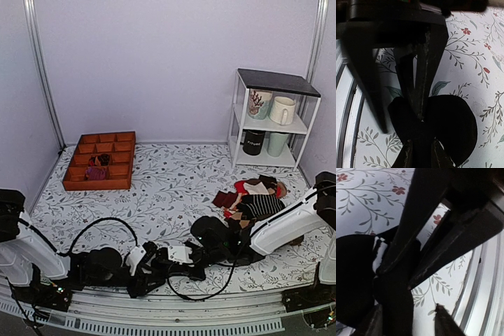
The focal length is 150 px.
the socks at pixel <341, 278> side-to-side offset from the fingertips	5 centimetres left.
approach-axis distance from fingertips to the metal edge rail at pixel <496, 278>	6 centimetres.
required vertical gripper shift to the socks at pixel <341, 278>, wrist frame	2 centimetres up.
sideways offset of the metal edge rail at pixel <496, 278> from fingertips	12 centimetres right.
